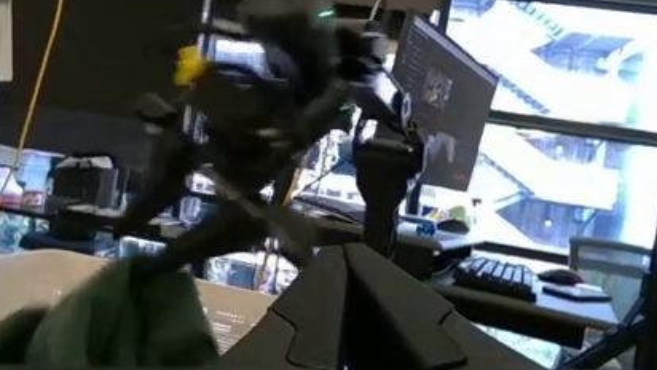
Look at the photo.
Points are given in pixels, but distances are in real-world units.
As the crow flies, the point at (600, 196) to the point at (445, 353) is 381.5 centimetres.
Subtracting the depth of the point at (555, 318) from that of the point at (600, 196) gives 245.1 centimetres.
The segment joining the point at (418, 350) and the point at (294, 122) has a length of 31.9 centimetres.
Comparing the point at (294, 122) with the point at (445, 353), the object at greater depth is the point at (294, 122).
For the point at (399, 262) versus the point at (418, 350), the deeper object is the point at (399, 262).
Measured from the camera, the point at (153, 34) is 334.0 centimetres away.
A straight line from the point at (555, 318) to the point at (399, 262) would be 31.0 centimetres long.
